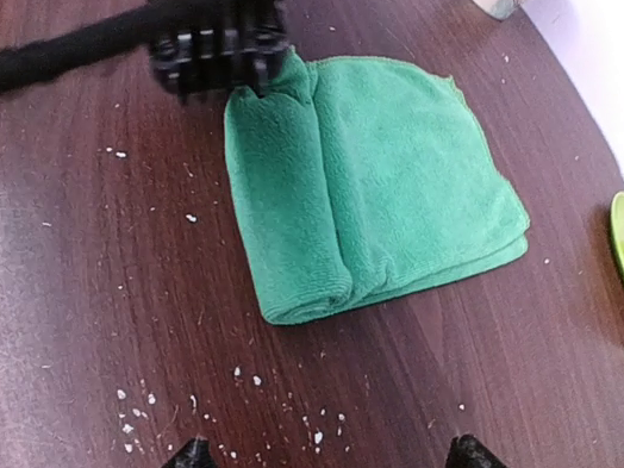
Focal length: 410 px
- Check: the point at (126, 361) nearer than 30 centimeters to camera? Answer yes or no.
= Yes.
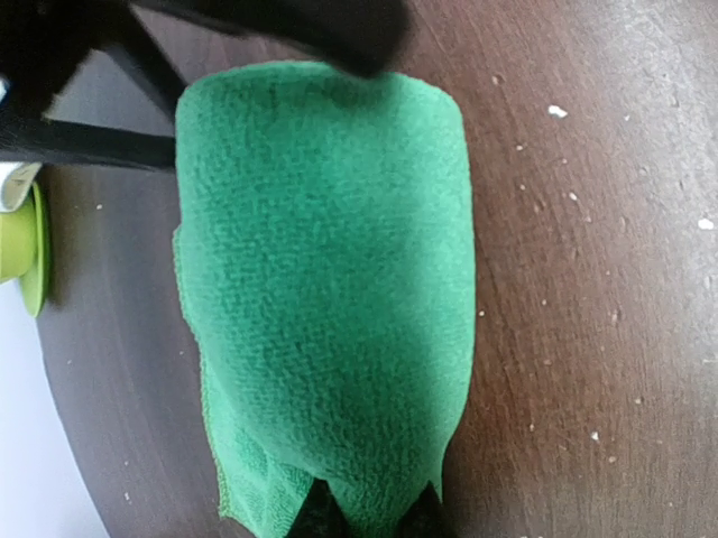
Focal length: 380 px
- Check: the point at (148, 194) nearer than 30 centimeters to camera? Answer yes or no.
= Yes.
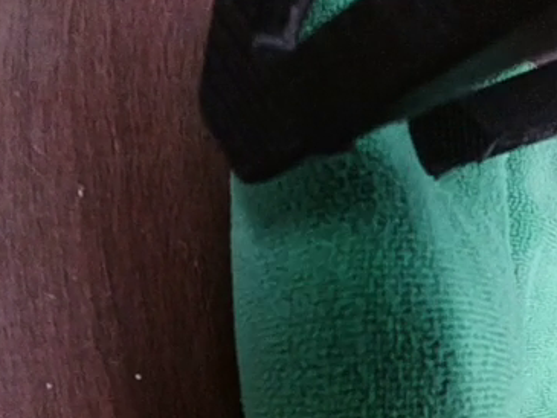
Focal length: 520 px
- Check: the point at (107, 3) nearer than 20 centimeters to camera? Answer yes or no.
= Yes.
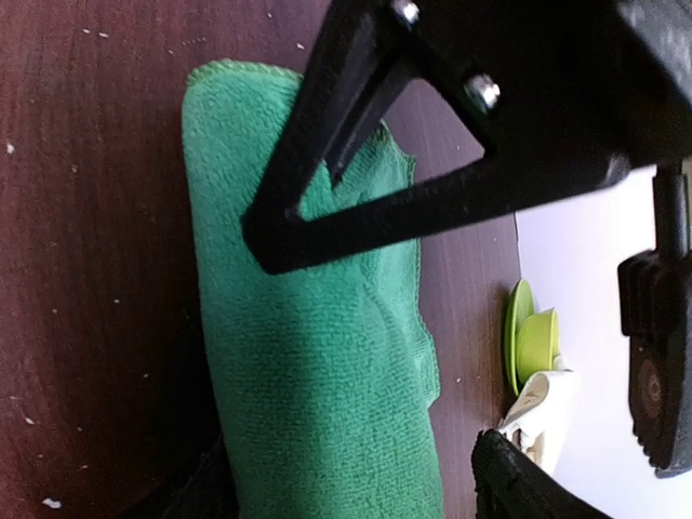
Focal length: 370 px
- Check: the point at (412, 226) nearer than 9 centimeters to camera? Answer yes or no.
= Yes.
